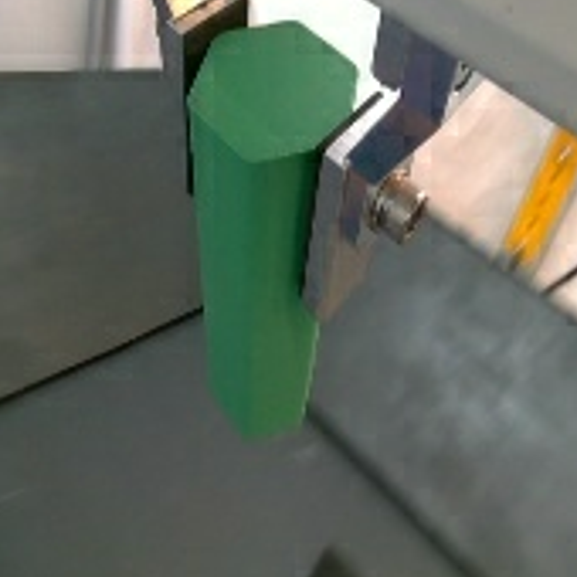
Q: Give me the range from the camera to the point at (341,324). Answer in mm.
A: 564 mm
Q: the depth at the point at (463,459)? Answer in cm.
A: 49.7 cm
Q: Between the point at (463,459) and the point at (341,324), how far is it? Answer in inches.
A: 6.0 in
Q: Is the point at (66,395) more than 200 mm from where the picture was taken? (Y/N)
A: Y
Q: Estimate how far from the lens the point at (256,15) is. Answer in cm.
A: 77.9 cm
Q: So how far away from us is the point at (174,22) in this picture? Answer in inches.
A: 5.0 in
